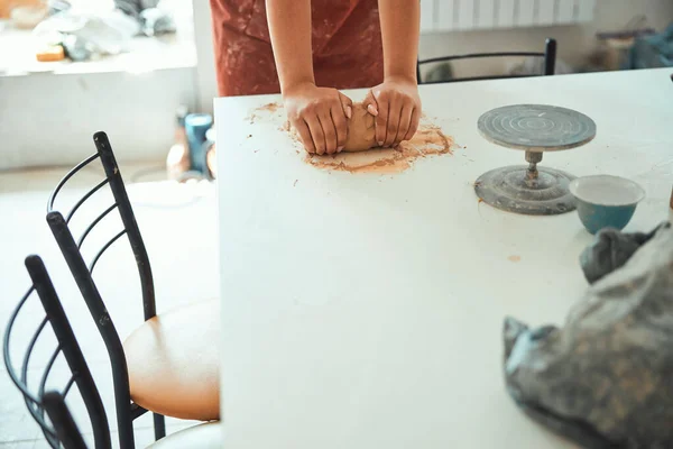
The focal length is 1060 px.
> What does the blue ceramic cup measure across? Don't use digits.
Eleven centimetres.
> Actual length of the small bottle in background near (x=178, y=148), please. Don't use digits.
Twenty-six centimetres.
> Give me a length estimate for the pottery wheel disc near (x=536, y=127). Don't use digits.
Twenty-two centimetres.
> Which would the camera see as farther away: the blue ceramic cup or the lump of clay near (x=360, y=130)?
The lump of clay.
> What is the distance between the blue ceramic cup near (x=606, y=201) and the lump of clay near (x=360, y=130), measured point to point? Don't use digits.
Fifty-four centimetres.
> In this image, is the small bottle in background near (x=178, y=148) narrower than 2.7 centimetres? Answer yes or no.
No.
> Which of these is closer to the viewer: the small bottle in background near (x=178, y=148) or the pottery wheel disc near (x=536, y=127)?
The pottery wheel disc.
